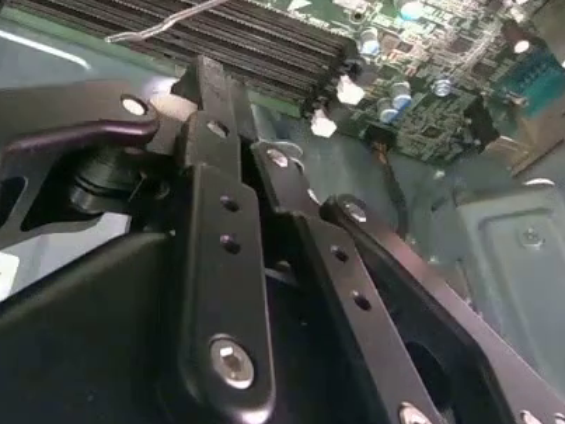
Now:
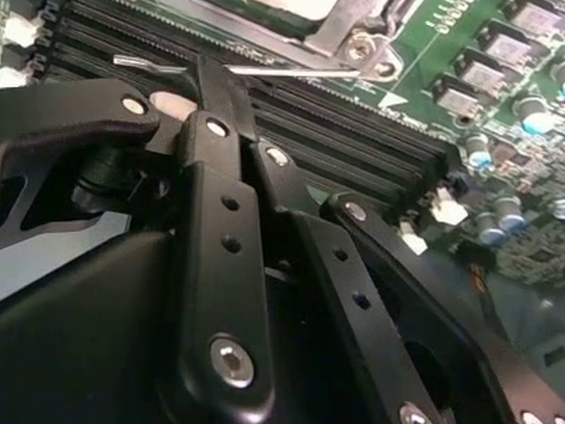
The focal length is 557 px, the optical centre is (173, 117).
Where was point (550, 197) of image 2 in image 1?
[431, 78]
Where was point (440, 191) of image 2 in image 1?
[343, 78]
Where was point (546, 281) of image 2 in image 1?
[437, 155]
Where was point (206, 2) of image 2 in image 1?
out of view
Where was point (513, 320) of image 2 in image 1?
[411, 186]
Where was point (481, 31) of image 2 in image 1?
out of view
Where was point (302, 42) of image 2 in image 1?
out of view
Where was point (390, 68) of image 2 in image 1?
out of view
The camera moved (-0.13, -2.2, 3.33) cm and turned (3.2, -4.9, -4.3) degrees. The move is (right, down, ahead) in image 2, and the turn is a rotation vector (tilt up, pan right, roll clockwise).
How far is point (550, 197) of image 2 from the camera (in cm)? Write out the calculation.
Match in image 1: (431, 78)
Lens distortion: small
Without the rotation = (431, 78) rotated by (-3.2, 4.9, 4.3) degrees = (492, 130)
Disparity in y = 130 - 197 = -67 px
Pixels from centre = 130 - 117 = 13 px
Depth = (focal length × move down - pixels from centre × move ahead) / disparity = (557 × (-2.2) - 13 × 3.33) / (-67) = (-1225.4 - 43.29) / (-67) = -1268.69 / (-67) = 18.9 cm
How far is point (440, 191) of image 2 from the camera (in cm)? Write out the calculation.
Match in image 1: (343, 78)
Lens distortion: small
Without the rotation = (343, 78) rotated by (-3.2, 4.9, 4.3) degrees = (398, 123)
Disparity in y = 123 - 191 = -68 px
Pixels from centre = 123 - 117 = 6 px
Depth = (focal length × move down - pixels from centre × move ahead) / disparity = (557 × (-2.2) - 6 × 3.33) / (-68) = (-1225.4 - 19.98) / (-68) = -1245.38 / (-68) = 18.3 cm
